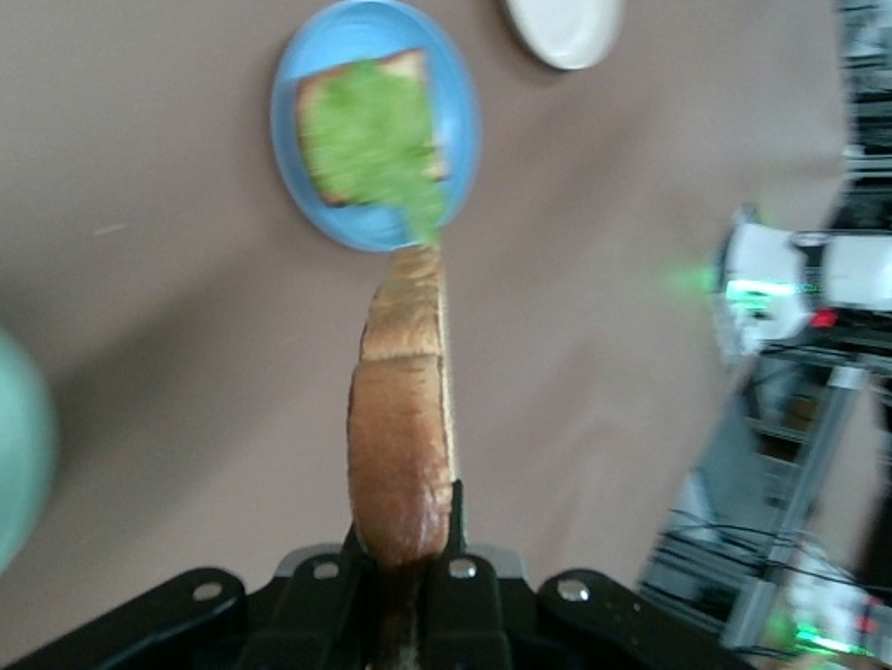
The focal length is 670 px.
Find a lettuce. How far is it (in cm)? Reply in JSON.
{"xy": [369, 152], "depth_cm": 50.7}
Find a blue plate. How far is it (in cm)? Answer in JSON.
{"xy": [357, 28], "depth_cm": 53.4}
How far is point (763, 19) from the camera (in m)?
1.07
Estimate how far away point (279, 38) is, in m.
0.50
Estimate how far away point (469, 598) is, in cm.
10.7
